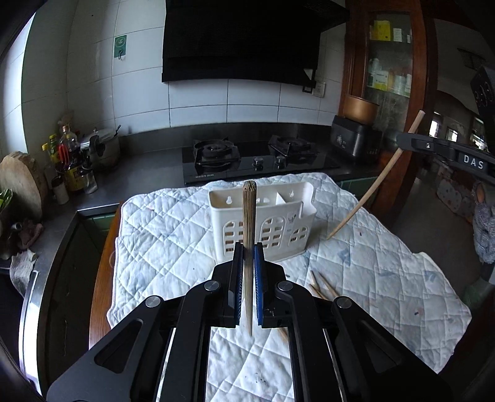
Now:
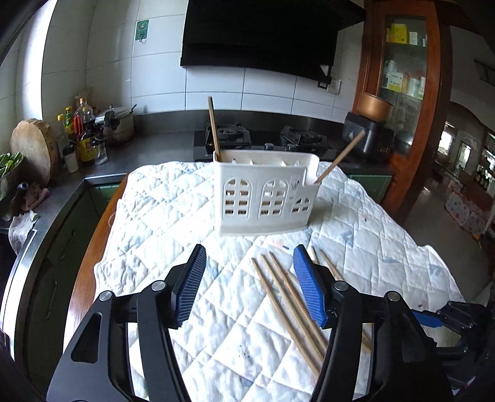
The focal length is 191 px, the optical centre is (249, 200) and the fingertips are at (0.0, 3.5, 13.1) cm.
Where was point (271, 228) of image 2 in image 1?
[271, 258]
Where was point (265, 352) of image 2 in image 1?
[278, 375]
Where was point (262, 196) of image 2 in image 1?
[260, 233]
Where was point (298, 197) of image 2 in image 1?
[295, 228]
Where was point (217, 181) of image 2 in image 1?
[216, 223]
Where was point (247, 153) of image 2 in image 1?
[241, 189]
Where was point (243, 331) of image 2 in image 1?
[257, 360]
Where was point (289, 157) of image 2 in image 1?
[284, 188]
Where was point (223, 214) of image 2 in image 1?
[224, 252]
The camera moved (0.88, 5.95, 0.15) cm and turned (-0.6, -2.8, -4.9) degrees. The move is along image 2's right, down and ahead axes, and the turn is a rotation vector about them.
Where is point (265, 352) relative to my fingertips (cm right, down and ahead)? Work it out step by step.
Same point in image 1: (278, 375)
Lens distortion: too large to triangulate
Depth by eye ≈ 18.0 cm
Right of the camera ≈ 1.9 cm
Down from the camera ≈ 18.8 cm
Offset = (right, down, depth) - fingertips = (1.9, 18.8, 18.0) - (0.0, 3.5, 13.1) = (1.9, 15.3, 4.9) cm
Between the fingers? no
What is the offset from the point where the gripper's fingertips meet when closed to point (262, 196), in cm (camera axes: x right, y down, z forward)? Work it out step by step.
Same point in image 1: (260, 233)
Lens distortion: small
Without the rotation = (260, 233) rotated by (0.6, 2.8, 4.9) degrees = (267, 232)
Disparity in y = 232 - 196 = 36 px
Pixels from centre = 232 - 200 = 32 px
Depth = (focal length × move down - pixels from centre × move ahead) / disparity = (191 × 5.95 - 32 × 0.15) / 36 = (1136.45 - 4.8) / 36 = 1131.65 / 36 = 31.4 cm
Right of the camera = (x - centre x) × depth / focal length = (262 - 249) × 31.4 / 191 = 2.1 cm
Down from the camera = (y - centre y) × depth / focal length = (196 - 200) × 31.4 / 191 = -0.7 cm
Offset = (right, down, depth) - fingertips = (2.1, -0.7, 31.4) - (0.0, 3.5, 13.1) = (2.1, -4.2, 18.3) cm
Between the fingers? no
